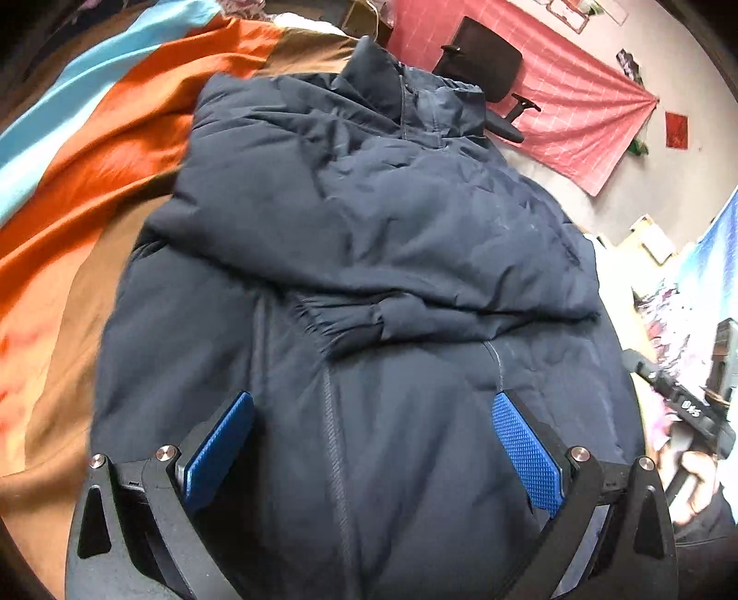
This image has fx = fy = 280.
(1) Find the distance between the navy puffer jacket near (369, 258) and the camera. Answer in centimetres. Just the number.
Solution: 16.8
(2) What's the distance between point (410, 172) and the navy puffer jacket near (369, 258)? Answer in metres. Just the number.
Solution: 0.084
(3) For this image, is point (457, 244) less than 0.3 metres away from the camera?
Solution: Yes.
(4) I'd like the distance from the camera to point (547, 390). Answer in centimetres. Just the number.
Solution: 19.7
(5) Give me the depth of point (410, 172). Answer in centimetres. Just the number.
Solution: 19.6
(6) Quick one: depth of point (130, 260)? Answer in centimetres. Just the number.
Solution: 11.8
